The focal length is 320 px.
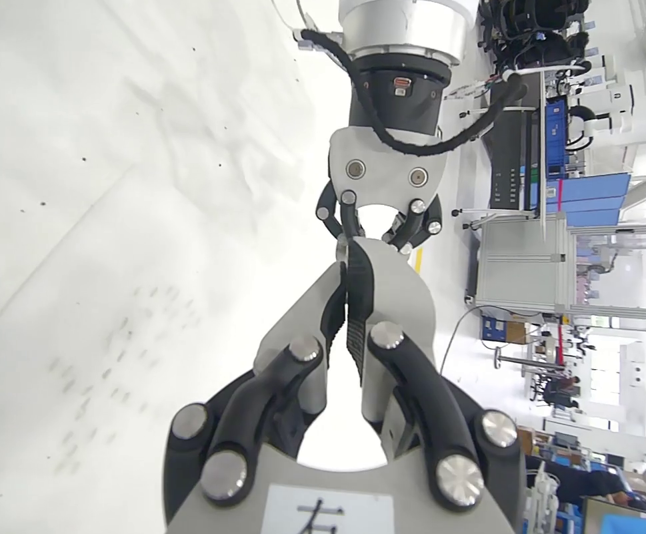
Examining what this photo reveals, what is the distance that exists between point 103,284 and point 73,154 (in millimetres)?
92

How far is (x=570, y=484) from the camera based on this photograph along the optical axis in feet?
8.967

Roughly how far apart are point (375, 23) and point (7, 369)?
0.296 m

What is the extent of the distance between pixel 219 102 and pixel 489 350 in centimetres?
439.0

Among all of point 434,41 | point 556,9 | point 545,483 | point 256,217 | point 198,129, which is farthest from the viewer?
point 556,9

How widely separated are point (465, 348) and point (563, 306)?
96.2 cm

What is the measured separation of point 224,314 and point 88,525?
0.600 ft

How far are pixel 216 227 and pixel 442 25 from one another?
0.752ft

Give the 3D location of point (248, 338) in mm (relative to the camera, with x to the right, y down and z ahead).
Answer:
(-72, 70, 326)

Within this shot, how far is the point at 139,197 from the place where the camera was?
24.7cm

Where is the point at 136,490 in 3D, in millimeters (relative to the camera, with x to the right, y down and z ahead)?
(-145, 174, 245)

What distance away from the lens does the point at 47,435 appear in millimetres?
203

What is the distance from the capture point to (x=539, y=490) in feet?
7.300

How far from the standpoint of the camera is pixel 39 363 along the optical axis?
0.201 m

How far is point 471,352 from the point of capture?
11.076 ft

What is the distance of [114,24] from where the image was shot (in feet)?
0.749

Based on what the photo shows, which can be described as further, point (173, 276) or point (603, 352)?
point (603, 352)

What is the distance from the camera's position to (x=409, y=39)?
164 mm

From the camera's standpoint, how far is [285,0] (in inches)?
13.91

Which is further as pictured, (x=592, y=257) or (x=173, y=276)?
(x=592, y=257)

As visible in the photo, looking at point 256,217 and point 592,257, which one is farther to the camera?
point 592,257

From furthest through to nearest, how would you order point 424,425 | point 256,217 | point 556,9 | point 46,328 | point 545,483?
point 556,9 → point 545,483 → point 256,217 → point 46,328 → point 424,425

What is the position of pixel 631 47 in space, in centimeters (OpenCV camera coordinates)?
(472.3, -334.2, 428.8)
